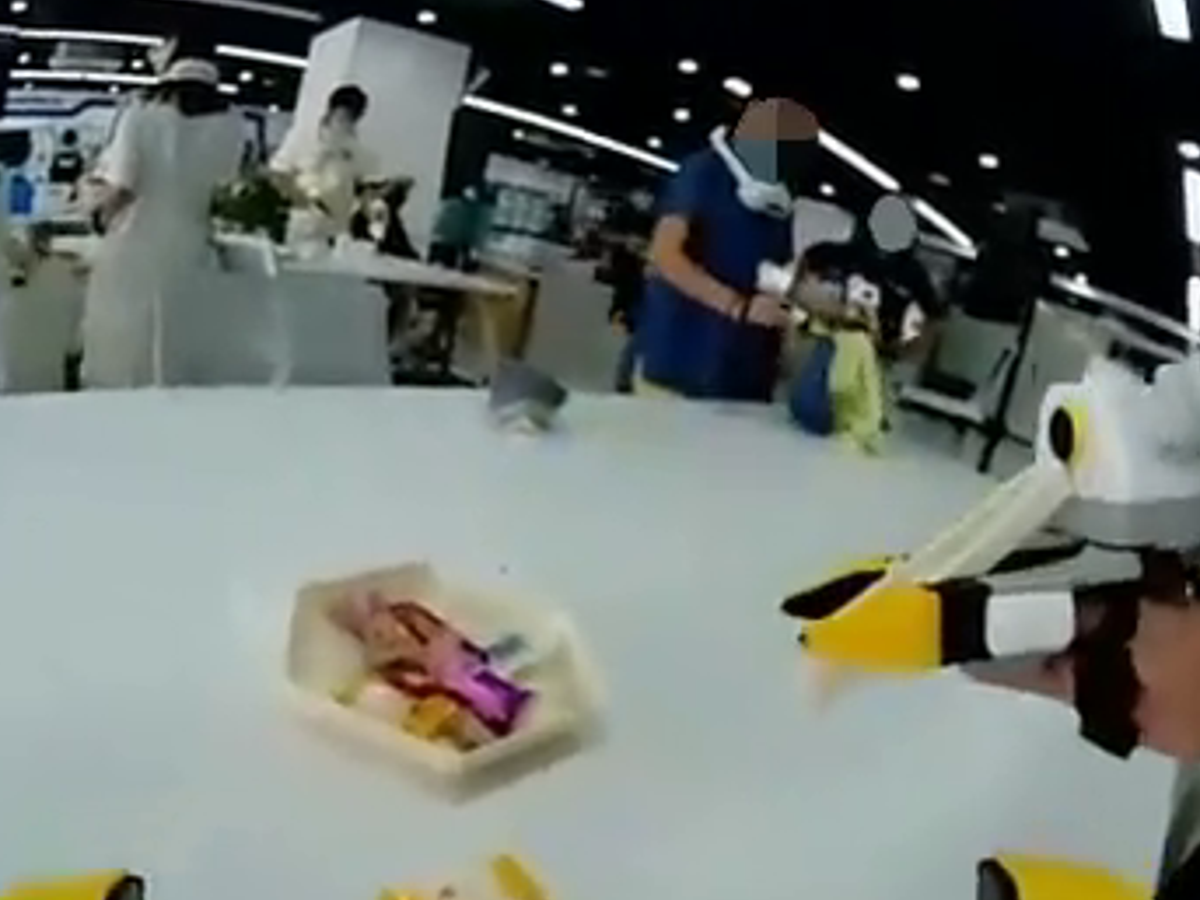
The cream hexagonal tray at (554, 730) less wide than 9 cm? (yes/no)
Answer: no
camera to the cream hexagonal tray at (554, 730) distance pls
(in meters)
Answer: 0.467 m
